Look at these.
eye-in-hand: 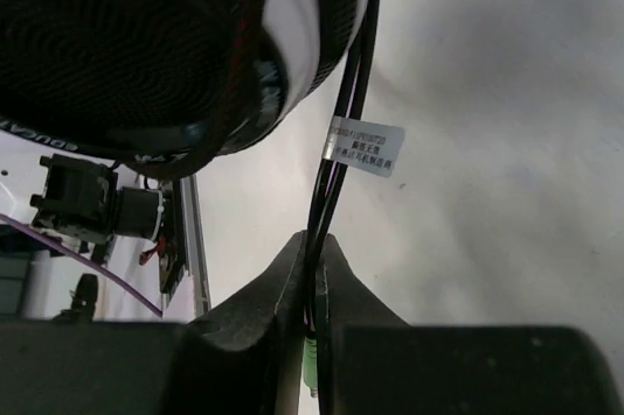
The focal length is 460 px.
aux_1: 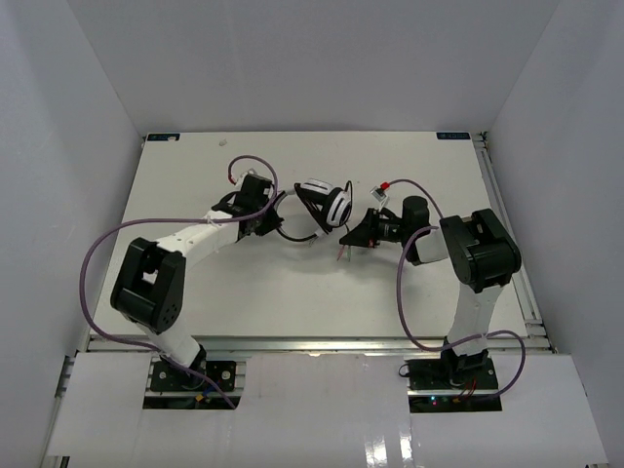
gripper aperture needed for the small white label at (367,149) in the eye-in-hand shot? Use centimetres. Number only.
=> 1.2
